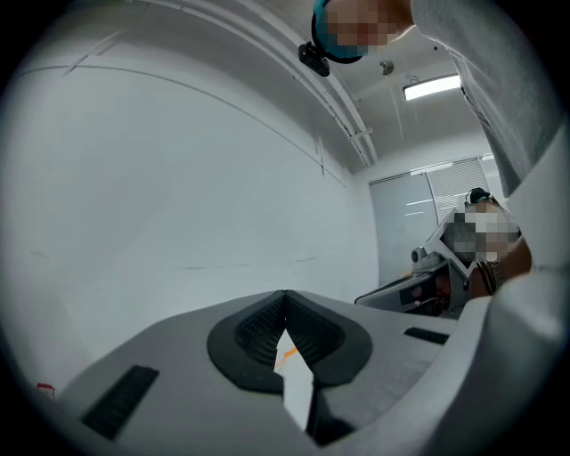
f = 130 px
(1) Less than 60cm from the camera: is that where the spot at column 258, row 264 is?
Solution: No.
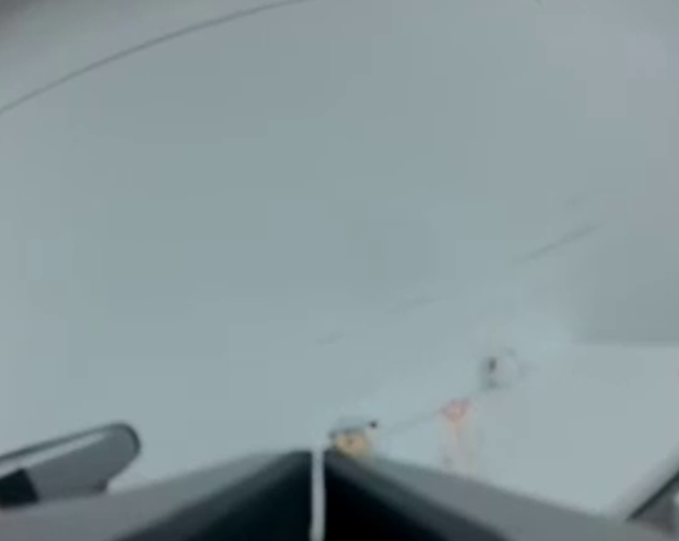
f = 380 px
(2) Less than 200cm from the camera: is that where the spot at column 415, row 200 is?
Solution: Yes.
